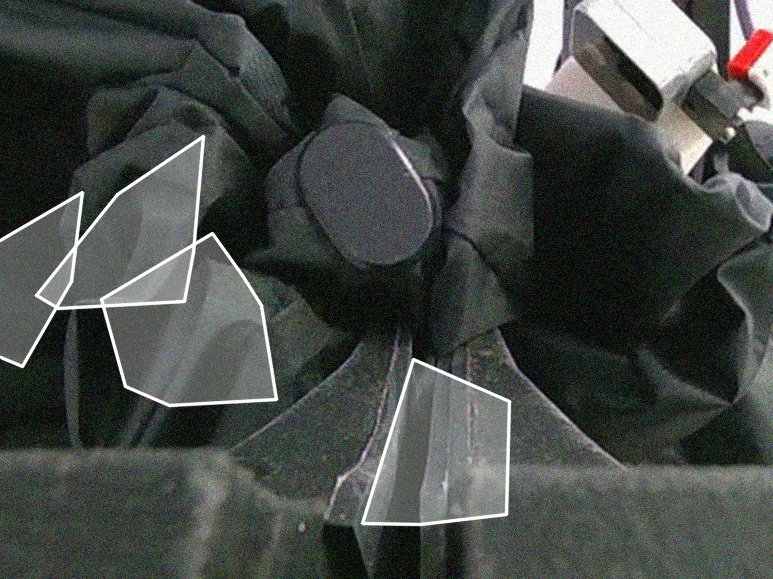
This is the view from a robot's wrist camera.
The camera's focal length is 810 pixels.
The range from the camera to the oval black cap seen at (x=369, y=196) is twelve centimetres.
